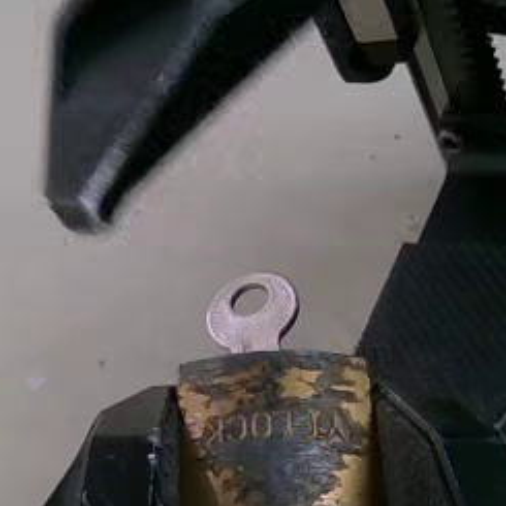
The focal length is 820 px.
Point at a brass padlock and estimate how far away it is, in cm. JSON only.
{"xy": [281, 463], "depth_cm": 8.9}
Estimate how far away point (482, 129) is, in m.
0.131
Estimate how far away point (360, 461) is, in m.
0.090
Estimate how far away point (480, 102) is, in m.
0.129
